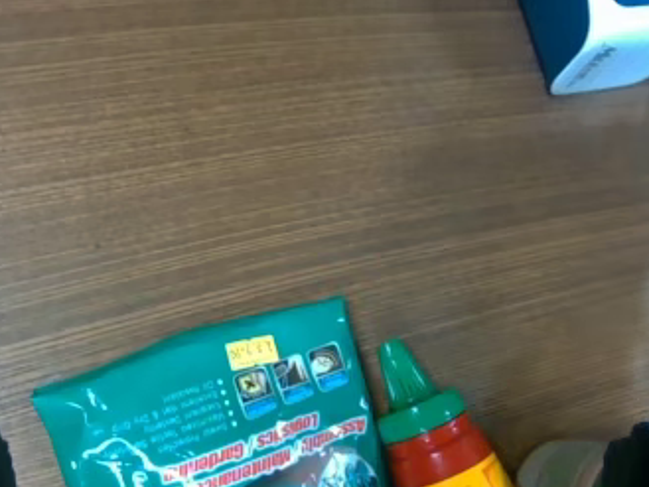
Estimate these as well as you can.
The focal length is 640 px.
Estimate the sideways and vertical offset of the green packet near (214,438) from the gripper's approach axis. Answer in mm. left by 43 mm / down by 123 mm
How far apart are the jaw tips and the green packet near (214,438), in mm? 183 mm
